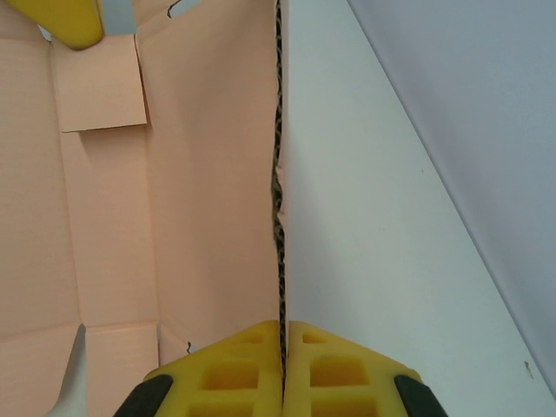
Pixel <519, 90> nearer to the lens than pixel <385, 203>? no
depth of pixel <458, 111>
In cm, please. about 49.2 centimeters
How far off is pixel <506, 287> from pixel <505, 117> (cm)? about 22.5 centimeters
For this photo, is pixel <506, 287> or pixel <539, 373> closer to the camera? pixel <539, 373>
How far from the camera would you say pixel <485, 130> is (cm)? about 46.7 centimeters
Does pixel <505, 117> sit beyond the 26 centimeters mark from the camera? yes
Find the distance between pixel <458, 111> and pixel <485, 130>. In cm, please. about 4.8 centimeters
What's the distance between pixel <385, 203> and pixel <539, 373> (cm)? about 26.0 centimeters
